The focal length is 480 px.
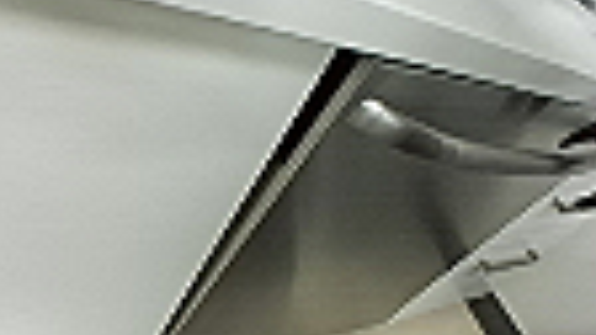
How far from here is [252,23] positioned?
31.3 cm

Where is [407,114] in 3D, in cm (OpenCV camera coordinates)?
(9.9, -4.8, 43.1)

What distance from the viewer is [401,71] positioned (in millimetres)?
383

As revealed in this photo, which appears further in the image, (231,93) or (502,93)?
(502,93)

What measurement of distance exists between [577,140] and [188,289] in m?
0.530

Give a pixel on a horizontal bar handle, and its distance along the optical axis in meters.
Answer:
(460, 151), 0.434 meters

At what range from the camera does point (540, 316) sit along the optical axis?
1.340 meters

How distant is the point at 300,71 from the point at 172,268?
0.291m

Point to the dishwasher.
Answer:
(353, 252)

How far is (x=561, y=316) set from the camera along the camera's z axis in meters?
1.292

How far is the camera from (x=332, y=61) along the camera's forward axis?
1.245 feet

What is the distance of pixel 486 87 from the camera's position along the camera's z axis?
0.449 metres

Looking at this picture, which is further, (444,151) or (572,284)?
(572,284)

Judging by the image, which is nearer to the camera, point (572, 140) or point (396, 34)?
point (396, 34)

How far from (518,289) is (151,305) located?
1170 mm

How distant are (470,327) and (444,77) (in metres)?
1.288

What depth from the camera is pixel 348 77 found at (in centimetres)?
37.8

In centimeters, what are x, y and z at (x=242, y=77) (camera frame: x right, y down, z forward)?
(-3.9, -6.4, 35.2)

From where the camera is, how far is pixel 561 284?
4.238ft
